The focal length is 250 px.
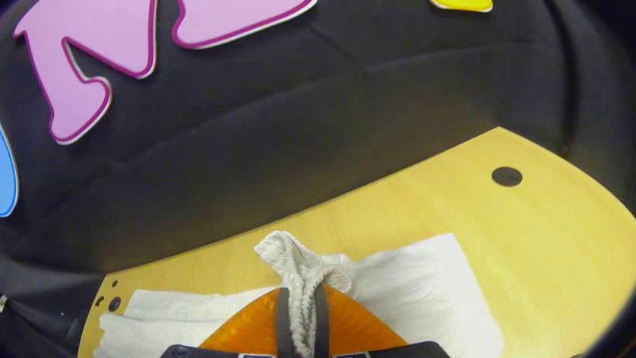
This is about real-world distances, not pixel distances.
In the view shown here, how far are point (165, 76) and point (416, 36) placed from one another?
305 millimetres

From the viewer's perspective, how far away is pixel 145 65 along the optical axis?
0.17 m

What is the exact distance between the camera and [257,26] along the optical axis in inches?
7.54

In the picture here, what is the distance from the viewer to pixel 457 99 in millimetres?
350

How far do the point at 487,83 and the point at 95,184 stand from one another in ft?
2.25

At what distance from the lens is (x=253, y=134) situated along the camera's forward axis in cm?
28.2

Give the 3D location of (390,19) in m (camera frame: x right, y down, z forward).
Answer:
(0.092, -0.218, 0.224)

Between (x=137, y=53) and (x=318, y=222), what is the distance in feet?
1.26

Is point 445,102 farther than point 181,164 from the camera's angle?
Yes

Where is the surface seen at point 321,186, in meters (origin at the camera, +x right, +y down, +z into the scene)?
(0.006, 0.014, 0.395)

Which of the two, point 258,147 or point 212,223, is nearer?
point 258,147

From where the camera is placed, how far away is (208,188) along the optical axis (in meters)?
0.32

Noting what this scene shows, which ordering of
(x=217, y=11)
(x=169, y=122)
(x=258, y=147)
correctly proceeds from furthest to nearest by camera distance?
(x=258, y=147) → (x=169, y=122) → (x=217, y=11)

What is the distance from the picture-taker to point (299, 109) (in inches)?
10.99

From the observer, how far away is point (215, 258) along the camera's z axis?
0.41m

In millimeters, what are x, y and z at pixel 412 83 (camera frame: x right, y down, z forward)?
(136, -151, 302)

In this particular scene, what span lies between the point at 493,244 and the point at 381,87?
279 mm

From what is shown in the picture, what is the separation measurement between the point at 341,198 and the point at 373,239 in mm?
123

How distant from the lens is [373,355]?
0.06m

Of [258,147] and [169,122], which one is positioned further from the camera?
[258,147]

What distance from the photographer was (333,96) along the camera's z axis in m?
0.28

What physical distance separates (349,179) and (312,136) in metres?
0.13

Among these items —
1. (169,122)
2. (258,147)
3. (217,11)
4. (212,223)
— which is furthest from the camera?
(212,223)
